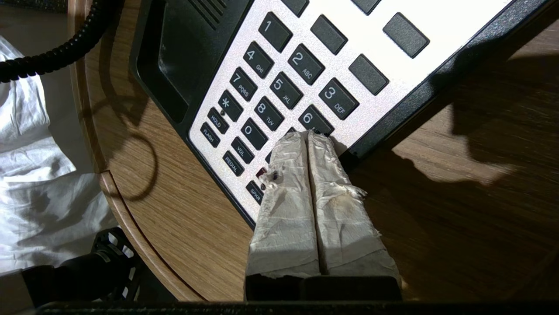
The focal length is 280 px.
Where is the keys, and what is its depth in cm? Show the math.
Location: (280, 91)
Opposite edges: (275, 78), (297, 102)
Size in the image = √((297 - 275)² + (102 - 78)²) = 33 px
Real size ≈ 1.5 cm
Depth = focal length · real size / size in the image = 280 · 1.5 / 33 = 12.7 cm
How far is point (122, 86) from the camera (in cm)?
25.2
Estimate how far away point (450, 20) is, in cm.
8.7
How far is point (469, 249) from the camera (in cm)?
13.1
